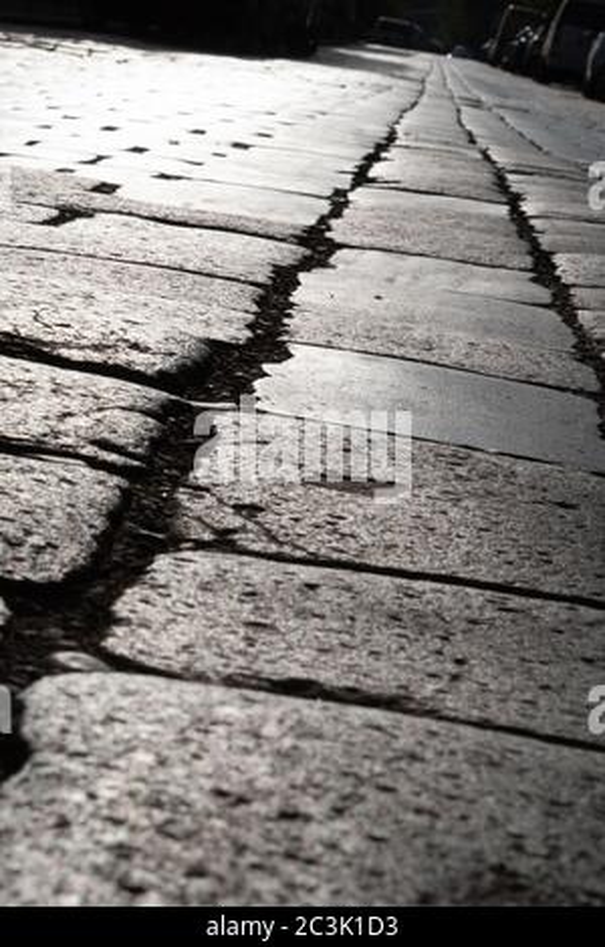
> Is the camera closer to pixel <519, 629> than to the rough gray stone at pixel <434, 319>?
yes
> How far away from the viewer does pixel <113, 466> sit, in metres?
About 1.24 meters.
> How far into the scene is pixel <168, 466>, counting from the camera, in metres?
It's 1.27 meters away.
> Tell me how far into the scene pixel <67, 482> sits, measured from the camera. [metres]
I'd estimate 1.20 meters.
